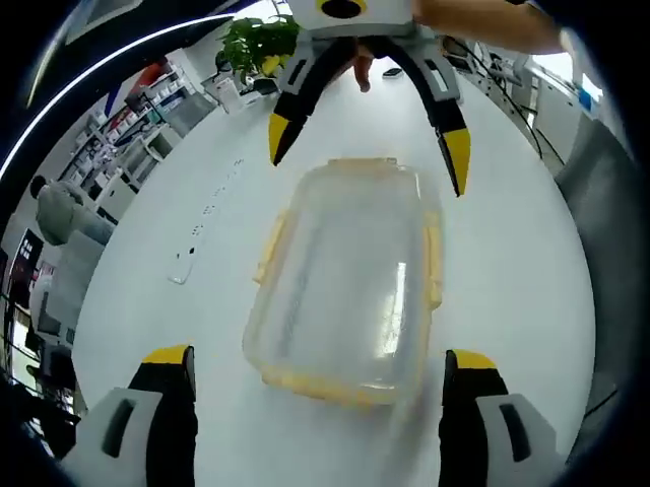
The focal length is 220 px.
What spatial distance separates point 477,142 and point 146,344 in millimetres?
632

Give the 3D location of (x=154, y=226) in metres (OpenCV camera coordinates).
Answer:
(-0.386, -0.057, 0.388)

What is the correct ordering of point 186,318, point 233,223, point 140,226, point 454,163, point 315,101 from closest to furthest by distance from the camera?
point 454,163, point 315,101, point 186,318, point 233,223, point 140,226

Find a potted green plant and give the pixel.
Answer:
(255, 42)

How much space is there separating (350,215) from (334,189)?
0.172 feet

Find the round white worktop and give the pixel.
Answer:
(529,245)

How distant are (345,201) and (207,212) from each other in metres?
0.240

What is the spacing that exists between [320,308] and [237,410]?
0.140 meters

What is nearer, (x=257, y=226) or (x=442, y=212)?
(x=442, y=212)

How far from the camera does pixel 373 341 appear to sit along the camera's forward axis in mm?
169

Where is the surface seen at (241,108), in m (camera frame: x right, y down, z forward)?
(-0.313, -0.563, 0.664)

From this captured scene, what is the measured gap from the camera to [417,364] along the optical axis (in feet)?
0.483

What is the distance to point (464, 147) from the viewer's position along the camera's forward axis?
11.2cm

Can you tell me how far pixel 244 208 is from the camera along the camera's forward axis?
1.004ft

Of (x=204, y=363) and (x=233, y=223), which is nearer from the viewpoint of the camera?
(x=204, y=363)

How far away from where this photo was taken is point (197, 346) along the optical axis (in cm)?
20.8

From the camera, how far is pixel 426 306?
170mm

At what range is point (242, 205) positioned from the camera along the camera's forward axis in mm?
312

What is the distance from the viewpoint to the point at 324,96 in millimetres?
489
